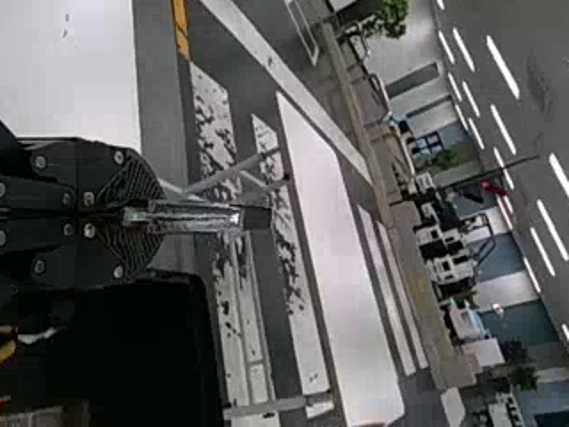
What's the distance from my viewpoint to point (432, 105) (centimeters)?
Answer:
About 955.1 cm
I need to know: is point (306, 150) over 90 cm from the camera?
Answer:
Yep
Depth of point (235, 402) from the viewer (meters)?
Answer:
About 1.760 m
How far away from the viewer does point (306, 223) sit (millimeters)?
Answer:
About 1250 mm
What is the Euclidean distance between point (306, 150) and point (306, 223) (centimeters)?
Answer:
About 38.9 cm
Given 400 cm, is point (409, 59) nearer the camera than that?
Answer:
Nope
